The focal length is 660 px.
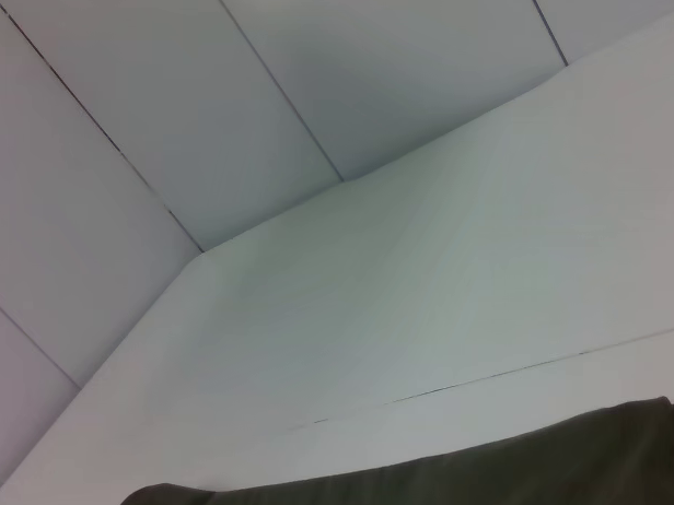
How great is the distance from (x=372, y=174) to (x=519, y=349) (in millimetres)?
631

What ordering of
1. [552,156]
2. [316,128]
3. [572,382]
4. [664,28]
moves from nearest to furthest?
[572,382], [552,156], [664,28], [316,128]

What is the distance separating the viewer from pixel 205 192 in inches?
48.63

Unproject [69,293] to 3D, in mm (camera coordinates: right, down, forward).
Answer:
(-442, 68, 1110)

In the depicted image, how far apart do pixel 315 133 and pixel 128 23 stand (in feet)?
1.13

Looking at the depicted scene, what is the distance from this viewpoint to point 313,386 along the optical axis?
0.61 m

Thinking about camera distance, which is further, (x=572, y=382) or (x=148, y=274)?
(x=148, y=274)

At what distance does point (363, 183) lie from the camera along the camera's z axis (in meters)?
1.05

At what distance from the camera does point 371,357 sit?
1.926 ft

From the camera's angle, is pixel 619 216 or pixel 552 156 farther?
pixel 552 156

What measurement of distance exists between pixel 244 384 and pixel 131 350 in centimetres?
43.7

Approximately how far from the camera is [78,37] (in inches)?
44.22

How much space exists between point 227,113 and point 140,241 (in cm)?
30.9

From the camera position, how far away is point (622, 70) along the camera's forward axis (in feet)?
2.57

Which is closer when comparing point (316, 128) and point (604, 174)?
point (604, 174)

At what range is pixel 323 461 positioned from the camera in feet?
1.65

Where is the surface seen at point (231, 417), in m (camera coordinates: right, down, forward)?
(-0.104, 0.163, 0.657)

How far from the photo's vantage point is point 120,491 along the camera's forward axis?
0.67m

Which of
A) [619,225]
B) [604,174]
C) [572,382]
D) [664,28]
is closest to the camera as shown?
[572,382]

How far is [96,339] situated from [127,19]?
527 millimetres

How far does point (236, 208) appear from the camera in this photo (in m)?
1.23

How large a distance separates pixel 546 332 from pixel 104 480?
0.51 m

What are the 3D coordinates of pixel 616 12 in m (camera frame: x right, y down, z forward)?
(0.353, -0.303, 0.844)
